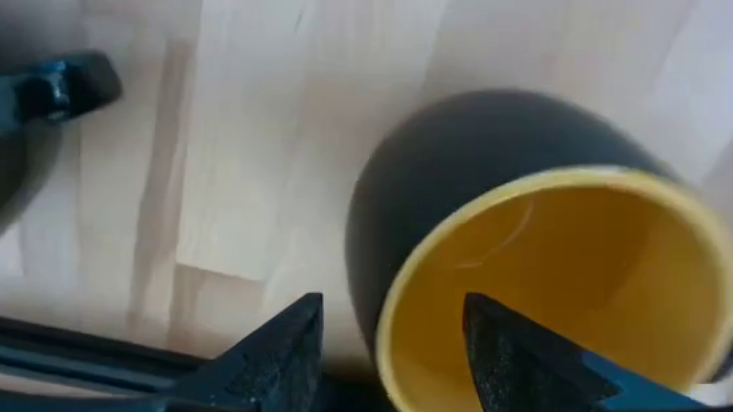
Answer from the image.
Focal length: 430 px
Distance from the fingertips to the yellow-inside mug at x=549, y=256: 10.7 cm.
